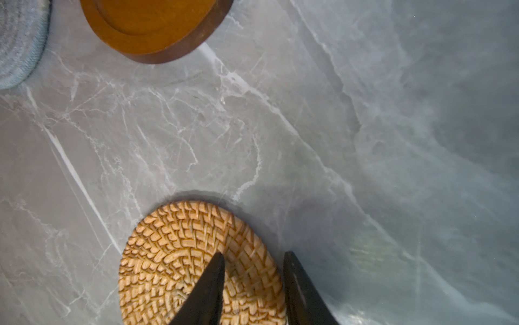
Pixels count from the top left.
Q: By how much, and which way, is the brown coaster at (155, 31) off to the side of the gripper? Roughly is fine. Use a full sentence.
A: The sideways correction needed to align the end effector with the brown coaster at (155, 31) is 59 mm left.
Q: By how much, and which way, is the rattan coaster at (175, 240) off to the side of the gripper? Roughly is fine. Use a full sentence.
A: The sideways correction needed to align the end effector with the rattan coaster at (175, 240) is 47 mm left.
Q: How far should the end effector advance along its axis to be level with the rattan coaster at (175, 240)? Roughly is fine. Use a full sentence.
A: The approach-axis offset between the TCP and the rattan coaster at (175, 240) is 14 mm.
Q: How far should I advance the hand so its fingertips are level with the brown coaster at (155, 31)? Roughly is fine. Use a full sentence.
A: For the fingertips to be even with the brown coaster at (155, 31), the arm must advance 64 mm.
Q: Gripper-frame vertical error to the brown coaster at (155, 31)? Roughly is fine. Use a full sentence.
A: To bring the jaws onto the brown coaster at (155, 31) vertically in the wrist view, the gripper should travel 103 mm up.
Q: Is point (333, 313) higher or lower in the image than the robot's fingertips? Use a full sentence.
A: In the image, point (333, 313) appears lower than the robot's fingertips.
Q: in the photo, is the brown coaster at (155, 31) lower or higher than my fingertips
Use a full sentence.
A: In the photo, the brown coaster at (155, 31) appears higher than the fingertips.
